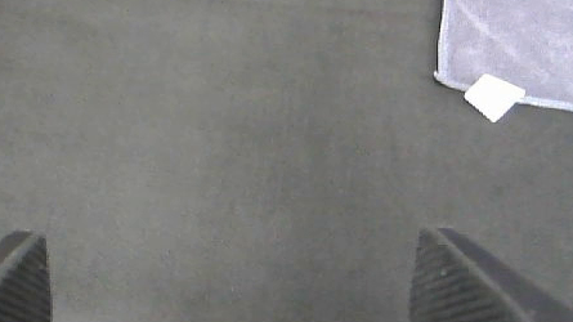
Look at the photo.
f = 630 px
Moving straight along its axis, the tool tip reaches the level of the small white tag at (493, 95) after 294 mm.
The lateral shift required before the jaws line up with the small white tag at (493, 95) is 180 mm to the right.
